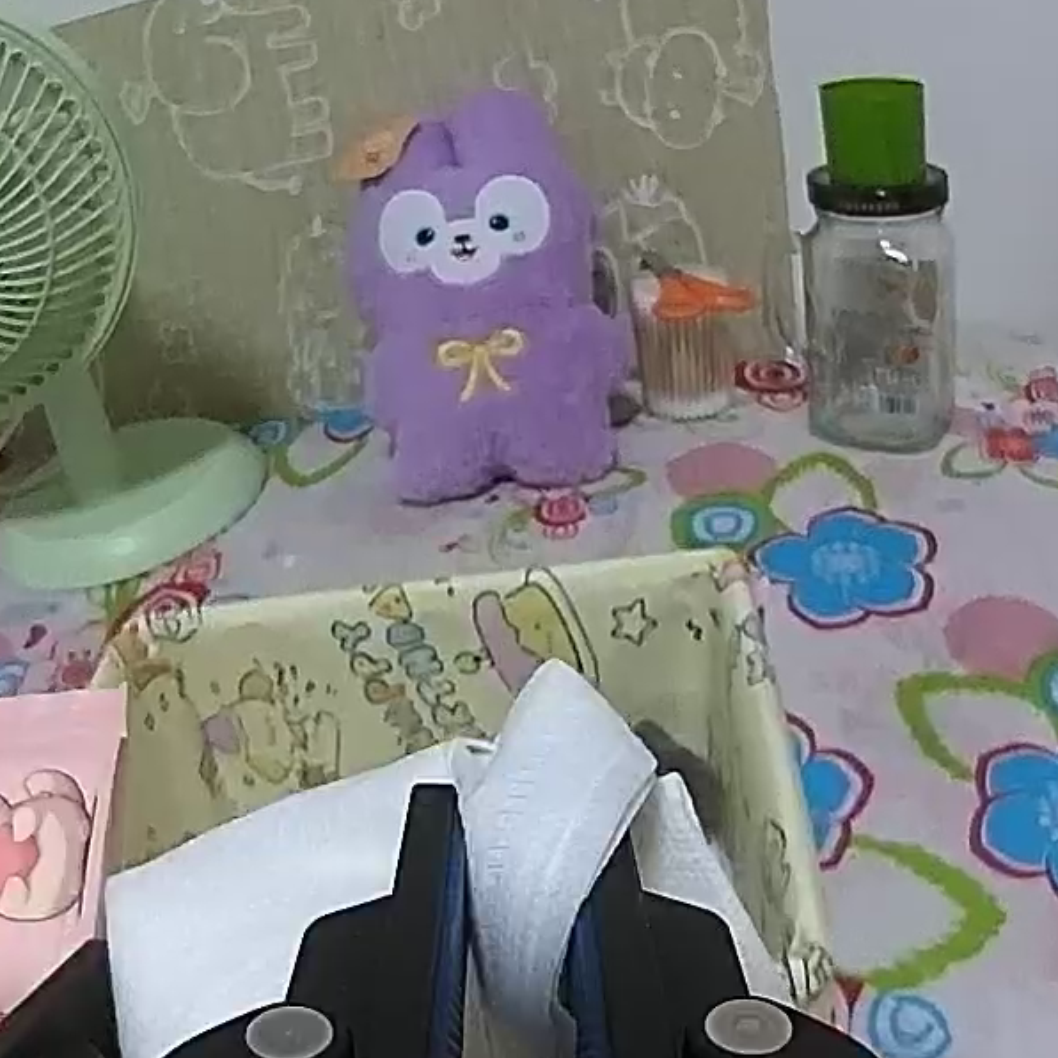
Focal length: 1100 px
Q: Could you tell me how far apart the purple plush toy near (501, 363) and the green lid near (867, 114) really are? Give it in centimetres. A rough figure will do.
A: 22 cm
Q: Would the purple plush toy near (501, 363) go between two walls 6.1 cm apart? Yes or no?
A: no
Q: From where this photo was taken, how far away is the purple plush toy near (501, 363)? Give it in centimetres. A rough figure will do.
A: 54 cm
